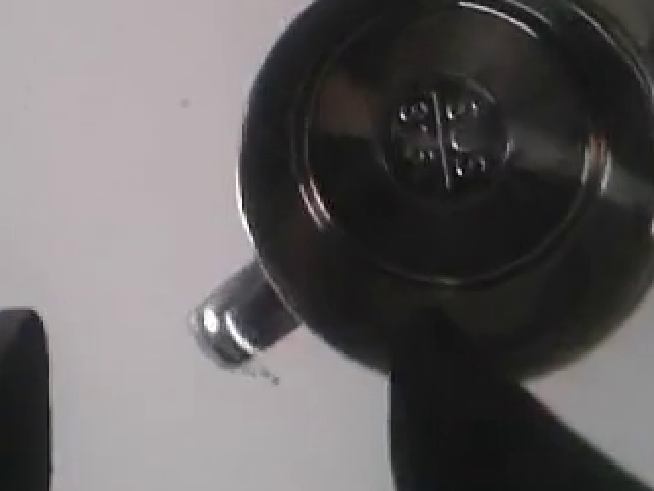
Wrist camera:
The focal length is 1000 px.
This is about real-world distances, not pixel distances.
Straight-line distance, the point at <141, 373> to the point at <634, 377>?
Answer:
approximately 13.4 cm
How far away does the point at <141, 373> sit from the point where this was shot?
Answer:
approximately 29.6 cm
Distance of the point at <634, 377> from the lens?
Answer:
approximately 28.3 cm
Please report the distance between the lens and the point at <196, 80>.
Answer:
approximately 28.5 cm
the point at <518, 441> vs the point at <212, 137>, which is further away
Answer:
the point at <212, 137>
